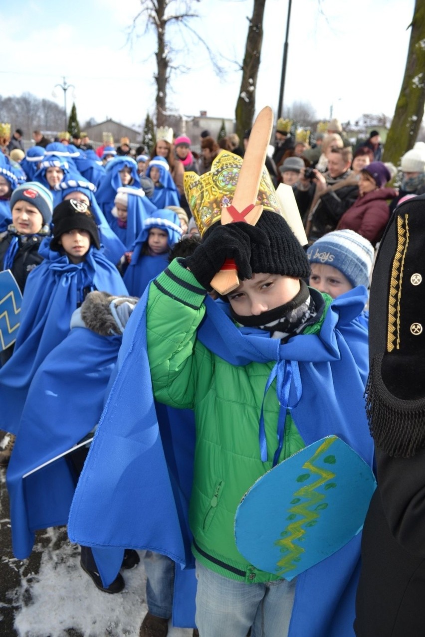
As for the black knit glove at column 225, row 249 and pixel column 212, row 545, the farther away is pixel column 212, row 545.
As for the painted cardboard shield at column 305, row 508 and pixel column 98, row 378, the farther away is pixel column 98, row 378.
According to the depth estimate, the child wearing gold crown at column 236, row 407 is 1.38 m from the camera.
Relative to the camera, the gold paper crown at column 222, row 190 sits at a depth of 1.37 m.
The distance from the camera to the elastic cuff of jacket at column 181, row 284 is 1.32 m.
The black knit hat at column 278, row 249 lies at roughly 1.30 m from the camera.
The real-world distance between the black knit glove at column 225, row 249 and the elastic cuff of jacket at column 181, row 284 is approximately 0.14 m.
